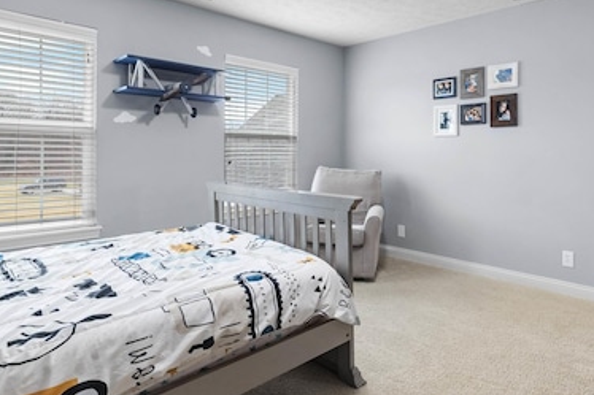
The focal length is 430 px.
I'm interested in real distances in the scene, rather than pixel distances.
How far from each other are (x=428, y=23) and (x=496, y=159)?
145 cm

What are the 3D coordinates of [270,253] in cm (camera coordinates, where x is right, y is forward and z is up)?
(-11, 212, -27)

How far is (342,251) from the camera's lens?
214 cm

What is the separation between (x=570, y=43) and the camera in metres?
3.06

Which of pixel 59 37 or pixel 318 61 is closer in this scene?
pixel 59 37

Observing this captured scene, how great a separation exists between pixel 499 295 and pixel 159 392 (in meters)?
2.70

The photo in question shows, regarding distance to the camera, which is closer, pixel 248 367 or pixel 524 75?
pixel 248 367

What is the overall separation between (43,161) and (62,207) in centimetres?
34

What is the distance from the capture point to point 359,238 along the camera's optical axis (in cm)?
367

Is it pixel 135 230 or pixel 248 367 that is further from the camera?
pixel 135 230

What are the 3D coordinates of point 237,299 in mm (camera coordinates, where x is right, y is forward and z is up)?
(-210, 1638, -374)

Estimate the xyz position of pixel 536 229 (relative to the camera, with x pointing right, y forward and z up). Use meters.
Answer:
(2.01, 3.38, -0.26)

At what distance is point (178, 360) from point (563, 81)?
3.33 m

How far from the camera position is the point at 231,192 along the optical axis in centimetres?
295

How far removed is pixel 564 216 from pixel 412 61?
2052 millimetres

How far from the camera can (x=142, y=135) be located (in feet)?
11.2

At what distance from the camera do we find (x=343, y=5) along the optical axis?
3.46 metres

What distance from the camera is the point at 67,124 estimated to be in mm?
3107

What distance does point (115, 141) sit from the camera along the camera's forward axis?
329 cm

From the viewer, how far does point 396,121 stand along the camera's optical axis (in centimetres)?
435

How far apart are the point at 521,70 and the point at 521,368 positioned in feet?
7.90

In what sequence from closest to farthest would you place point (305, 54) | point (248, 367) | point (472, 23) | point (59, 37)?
1. point (248, 367)
2. point (59, 37)
3. point (472, 23)
4. point (305, 54)

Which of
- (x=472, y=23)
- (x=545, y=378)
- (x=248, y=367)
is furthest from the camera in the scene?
(x=472, y=23)
